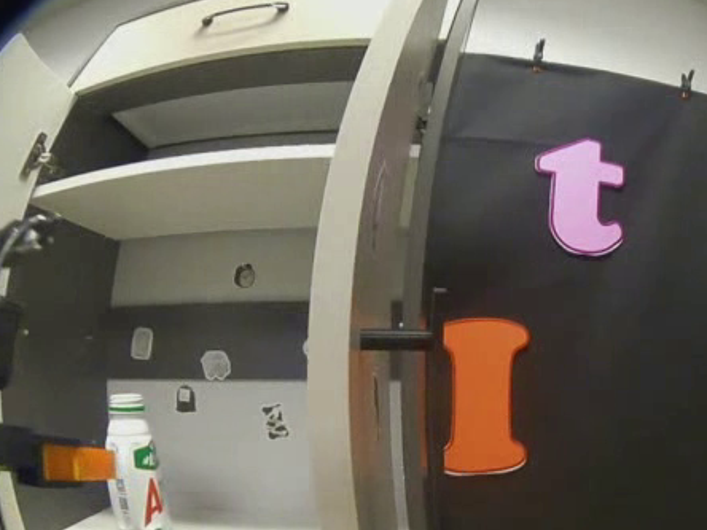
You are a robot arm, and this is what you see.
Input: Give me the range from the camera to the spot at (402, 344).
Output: 21.7 centimetres
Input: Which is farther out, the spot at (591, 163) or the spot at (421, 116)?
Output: the spot at (591, 163)
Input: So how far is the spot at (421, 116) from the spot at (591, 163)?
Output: 67.1 centimetres
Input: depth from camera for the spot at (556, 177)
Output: 100.4 centimetres
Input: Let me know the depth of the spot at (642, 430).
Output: 81.2 centimetres
